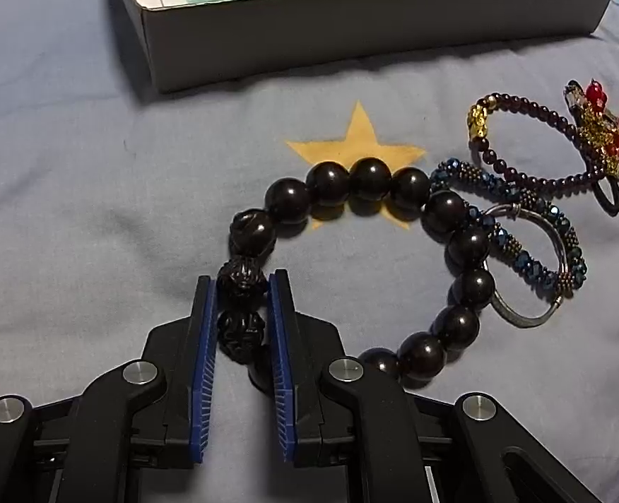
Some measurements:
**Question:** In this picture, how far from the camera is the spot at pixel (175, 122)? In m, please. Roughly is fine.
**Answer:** Roughly 0.14 m from the viewpoint.

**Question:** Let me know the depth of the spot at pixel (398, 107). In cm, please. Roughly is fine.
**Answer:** Roughly 16 cm from the viewpoint.

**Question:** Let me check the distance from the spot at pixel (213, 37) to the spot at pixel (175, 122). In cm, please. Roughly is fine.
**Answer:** Straight line: 3 cm.

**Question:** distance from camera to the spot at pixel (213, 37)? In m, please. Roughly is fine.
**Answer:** 0.13 m.

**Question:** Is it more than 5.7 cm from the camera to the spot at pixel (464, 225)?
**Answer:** yep

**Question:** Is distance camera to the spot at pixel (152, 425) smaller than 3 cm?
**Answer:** nope

